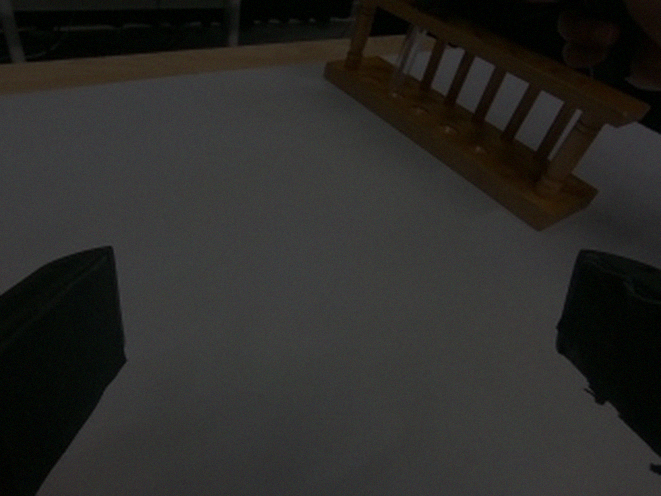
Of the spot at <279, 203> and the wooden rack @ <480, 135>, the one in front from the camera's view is the spot at <279, 203>.
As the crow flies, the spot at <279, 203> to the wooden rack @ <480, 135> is 18.4cm.
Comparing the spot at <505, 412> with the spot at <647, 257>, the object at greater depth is the spot at <647, 257>.
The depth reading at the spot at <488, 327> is 23.4cm.
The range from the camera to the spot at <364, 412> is 18.5cm.
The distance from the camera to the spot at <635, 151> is 43.6cm.
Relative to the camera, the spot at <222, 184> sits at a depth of 27.4cm.
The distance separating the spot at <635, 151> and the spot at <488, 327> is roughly 31.3cm.
